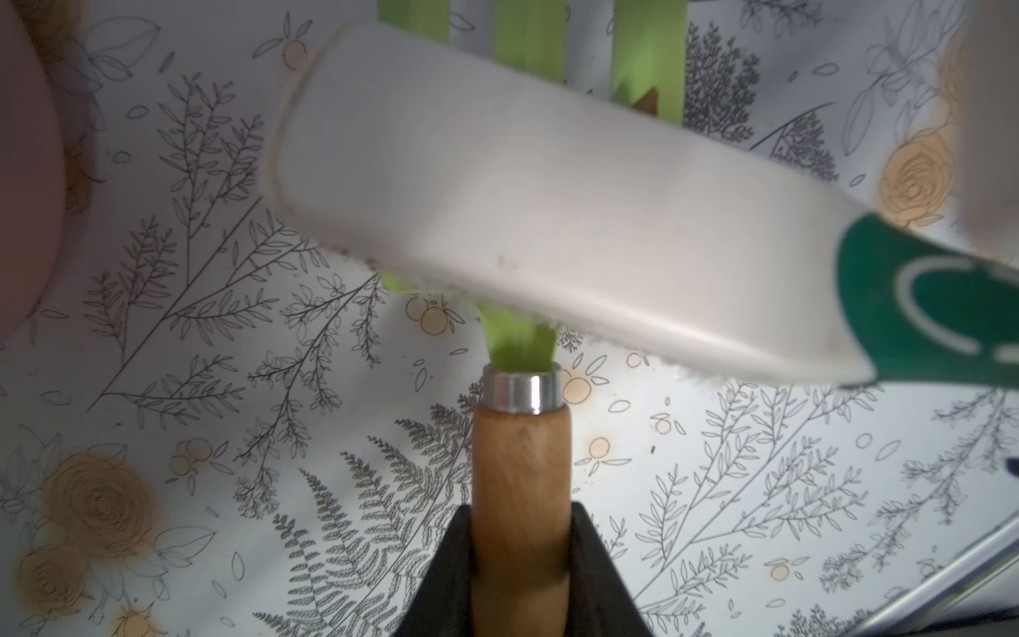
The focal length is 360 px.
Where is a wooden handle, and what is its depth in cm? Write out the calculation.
Position in the image: (521, 445)
Edges: (471, 521), (570, 521)
Apparent span = 570 - 471 = 99 px
Physical span ≈ 2.1 cm
Depth = focal length * physical span / apparent span = 360 * 2.1 / 99 = 7.6 cm
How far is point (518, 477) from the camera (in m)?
0.07
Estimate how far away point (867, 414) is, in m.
0.14
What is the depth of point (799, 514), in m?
0.15
